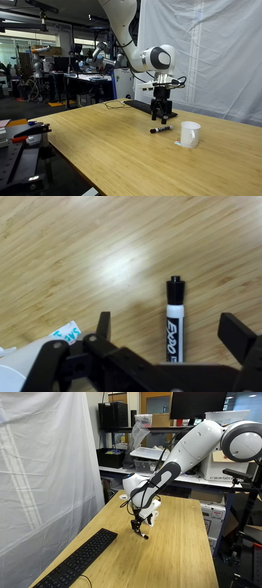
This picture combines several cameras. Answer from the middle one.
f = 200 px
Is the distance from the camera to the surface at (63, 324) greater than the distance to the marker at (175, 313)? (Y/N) Y.
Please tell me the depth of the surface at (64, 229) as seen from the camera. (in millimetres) 213 millimetres, roughly.
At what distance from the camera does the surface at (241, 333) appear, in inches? Maybe 5.1 inches.
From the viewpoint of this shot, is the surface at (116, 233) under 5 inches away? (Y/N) N.
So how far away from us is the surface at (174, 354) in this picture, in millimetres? I'd estimate 195 millimetres.
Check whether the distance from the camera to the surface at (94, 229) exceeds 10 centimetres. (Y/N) Y.
